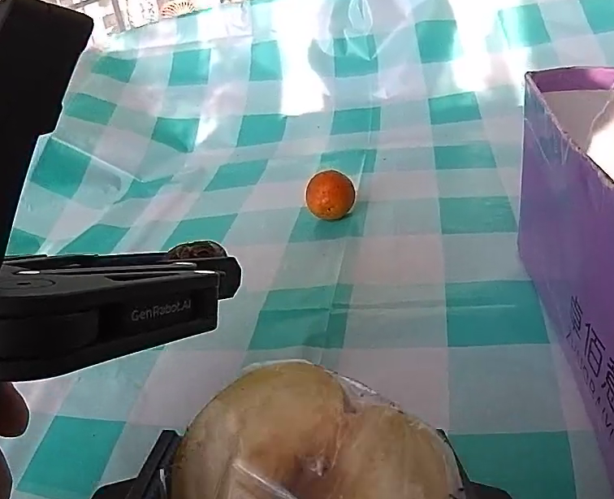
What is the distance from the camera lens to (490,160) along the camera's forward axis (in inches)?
17.11

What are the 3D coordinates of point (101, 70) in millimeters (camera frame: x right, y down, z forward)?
(-280, -256, 626)

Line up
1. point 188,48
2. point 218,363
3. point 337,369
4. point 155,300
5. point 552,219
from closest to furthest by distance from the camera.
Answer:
point 155,300 < point 552,219 < point 337,369 < point 218,363 < point 188,48

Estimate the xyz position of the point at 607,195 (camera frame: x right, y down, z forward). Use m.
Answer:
(0.098, -0.021, 0.144)

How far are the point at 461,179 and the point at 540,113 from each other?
19.6 cm

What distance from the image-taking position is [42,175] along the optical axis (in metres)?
0.484

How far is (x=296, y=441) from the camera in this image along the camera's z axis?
9.4 centimetres

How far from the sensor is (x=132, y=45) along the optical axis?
66.7 cm

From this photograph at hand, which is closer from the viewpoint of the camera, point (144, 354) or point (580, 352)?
point (580, 352)

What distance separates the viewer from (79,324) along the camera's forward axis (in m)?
0.110

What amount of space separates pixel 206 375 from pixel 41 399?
0.117m

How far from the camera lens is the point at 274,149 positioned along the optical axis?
1.813 ft

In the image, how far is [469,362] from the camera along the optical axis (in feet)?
0.791

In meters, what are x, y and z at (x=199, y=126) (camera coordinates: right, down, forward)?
(-0.135, -0.159, 0.616)

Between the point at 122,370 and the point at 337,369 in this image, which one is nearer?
the point at 337,369

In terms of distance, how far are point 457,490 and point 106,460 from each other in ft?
0.680

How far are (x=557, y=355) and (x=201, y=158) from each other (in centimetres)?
45.5

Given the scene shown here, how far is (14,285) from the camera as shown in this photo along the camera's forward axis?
0.108 meters

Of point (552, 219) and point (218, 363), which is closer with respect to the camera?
point (552, 219)

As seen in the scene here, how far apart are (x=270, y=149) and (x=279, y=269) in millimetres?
245

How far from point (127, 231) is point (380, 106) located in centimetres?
32.3

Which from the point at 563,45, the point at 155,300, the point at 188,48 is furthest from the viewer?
the point at 188,48

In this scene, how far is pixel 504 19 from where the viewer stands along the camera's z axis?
54.2 centimetres
